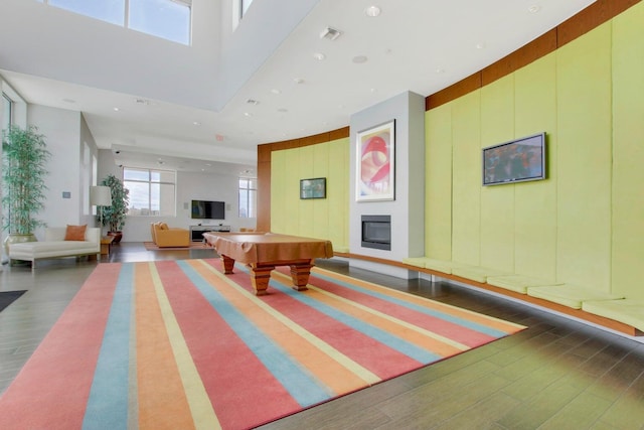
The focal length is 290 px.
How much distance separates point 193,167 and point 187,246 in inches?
176

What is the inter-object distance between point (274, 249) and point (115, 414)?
2372mm

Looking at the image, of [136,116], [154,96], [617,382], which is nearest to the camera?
[617,382]

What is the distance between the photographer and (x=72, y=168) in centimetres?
683

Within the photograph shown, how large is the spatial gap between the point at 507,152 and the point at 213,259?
21.1ft

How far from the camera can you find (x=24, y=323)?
281 cm

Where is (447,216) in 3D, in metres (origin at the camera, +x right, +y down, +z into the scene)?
(2.12, 0.02, 5.00)

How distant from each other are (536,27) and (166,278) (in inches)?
248

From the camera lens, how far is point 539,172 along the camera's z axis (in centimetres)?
351

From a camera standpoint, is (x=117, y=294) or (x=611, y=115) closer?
(x=611, y=115)

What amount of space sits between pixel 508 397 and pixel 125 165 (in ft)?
49.5

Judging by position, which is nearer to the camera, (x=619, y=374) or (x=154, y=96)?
(x=619, y=374)

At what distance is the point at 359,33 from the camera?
146 inches

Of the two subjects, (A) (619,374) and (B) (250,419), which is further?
(A) (619,374)

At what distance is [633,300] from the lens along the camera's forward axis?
2.65 m

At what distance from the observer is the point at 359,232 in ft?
20.9

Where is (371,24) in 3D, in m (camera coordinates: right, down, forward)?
(0.60, -2.29, 3.55)

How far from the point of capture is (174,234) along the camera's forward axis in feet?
33.8

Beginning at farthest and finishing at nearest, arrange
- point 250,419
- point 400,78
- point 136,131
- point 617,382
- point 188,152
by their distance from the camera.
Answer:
point 188,152 > point 136,131 > point 400,78 > point 617,382 > point 250,419

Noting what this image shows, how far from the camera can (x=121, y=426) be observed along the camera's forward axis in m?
1.44

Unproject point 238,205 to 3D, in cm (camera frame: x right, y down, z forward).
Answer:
(-448, -49, 1590)

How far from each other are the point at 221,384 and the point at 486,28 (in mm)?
4512

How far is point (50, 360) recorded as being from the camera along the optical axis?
211 cm
